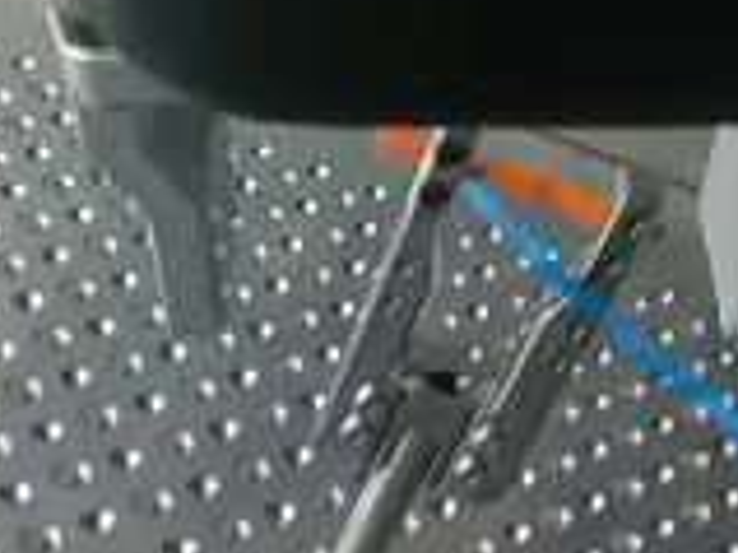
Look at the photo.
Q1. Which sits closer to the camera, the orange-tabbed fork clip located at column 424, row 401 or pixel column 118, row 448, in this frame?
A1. the orange-tabbed fork clip located at column 424, row 401

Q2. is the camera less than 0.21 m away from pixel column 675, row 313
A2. no

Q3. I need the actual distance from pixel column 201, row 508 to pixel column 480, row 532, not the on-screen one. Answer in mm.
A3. 72 mm

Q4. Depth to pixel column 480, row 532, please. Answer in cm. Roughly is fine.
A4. 36 cm

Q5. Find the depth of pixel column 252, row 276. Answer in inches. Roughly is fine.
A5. 16 in

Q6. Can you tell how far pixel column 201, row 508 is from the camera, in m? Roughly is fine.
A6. 0.34 m

